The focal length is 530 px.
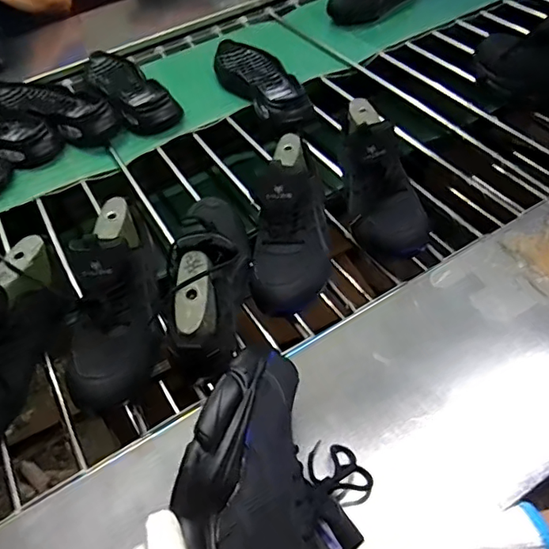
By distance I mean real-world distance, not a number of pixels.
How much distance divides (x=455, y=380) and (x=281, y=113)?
54.2 centimetres

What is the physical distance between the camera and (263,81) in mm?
959

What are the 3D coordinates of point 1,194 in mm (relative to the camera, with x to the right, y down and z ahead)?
(-445, -131, 846)

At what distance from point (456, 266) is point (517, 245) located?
8.4 centimetres

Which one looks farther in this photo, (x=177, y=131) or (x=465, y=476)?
(x=177, y=131)

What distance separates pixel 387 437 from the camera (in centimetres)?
50.8

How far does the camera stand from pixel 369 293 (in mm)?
1055

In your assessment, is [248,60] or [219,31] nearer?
[248,60]

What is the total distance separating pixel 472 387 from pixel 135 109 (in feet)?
2.312

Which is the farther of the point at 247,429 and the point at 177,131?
the point at 177,131

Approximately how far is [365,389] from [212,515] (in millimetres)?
211

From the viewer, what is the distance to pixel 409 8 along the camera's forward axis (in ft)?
3.795

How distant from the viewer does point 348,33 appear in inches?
43.27

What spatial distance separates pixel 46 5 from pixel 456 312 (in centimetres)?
115.5

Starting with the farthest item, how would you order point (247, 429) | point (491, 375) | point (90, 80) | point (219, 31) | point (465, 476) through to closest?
1. point (219, 31)
2. point (90, 80)
3. point (491, 375)
4. point (465, 476)
5. point (247, 429)

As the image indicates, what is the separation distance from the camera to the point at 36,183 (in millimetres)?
852

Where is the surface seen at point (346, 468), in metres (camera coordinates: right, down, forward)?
(0.064, 0.174, 0.485)

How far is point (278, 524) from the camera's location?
0.392 metres

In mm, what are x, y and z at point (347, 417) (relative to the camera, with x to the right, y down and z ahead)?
(71, 139, 525)

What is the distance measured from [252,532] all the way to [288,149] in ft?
1.499

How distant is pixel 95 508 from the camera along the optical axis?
1.542ft

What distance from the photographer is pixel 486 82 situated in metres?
0.903

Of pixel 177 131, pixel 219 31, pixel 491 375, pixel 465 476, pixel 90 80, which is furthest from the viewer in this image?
pixel 219 31
